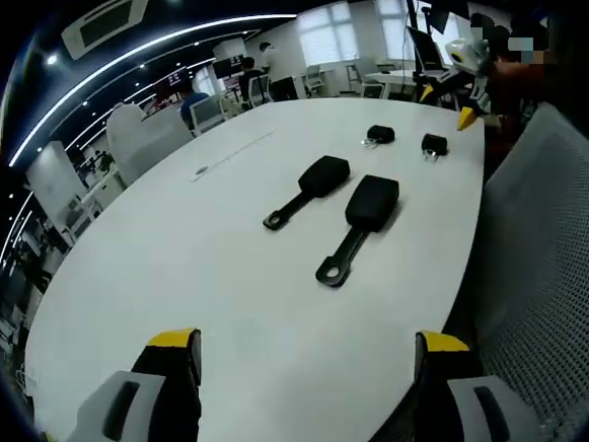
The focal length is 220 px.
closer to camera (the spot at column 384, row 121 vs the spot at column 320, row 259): the spot at column 320, row 259
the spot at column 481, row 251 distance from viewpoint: 7.3 inches
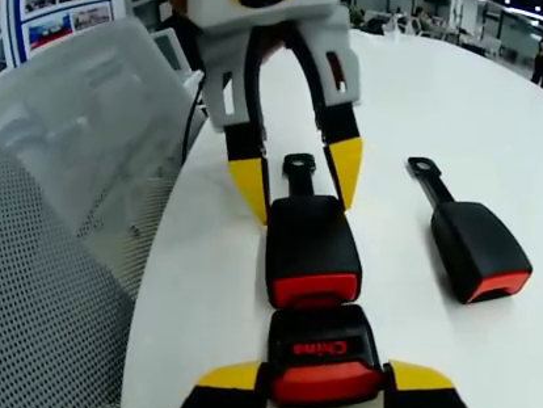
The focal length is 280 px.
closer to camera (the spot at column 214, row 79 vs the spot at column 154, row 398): the spot at column 154, row 398
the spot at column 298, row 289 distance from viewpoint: 5.0 inches
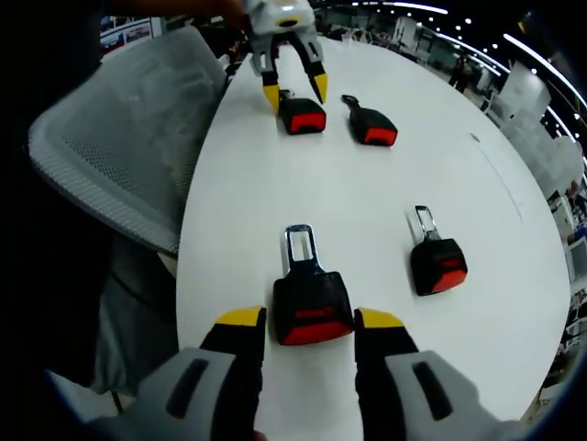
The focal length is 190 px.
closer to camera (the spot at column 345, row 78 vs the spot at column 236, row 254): the spot at column 236, row 254
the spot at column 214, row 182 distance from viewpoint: 7.2 inches
